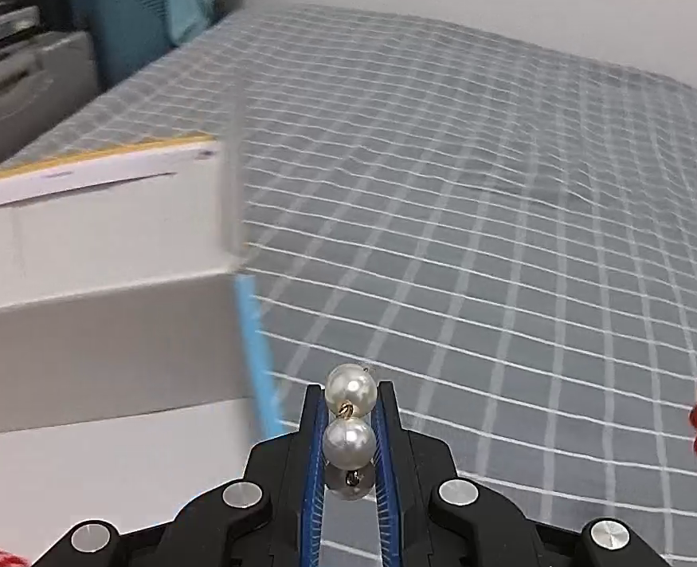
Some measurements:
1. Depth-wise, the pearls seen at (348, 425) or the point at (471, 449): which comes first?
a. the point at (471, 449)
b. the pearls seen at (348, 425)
b.
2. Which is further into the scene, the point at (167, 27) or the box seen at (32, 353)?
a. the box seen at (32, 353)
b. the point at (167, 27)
b.
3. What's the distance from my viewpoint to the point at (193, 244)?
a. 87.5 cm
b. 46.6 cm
b.
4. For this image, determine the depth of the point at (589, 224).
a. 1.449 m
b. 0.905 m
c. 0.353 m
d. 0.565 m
d.
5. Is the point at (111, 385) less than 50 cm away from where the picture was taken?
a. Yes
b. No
a.
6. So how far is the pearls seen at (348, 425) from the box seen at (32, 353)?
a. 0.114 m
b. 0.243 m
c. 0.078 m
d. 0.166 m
b.
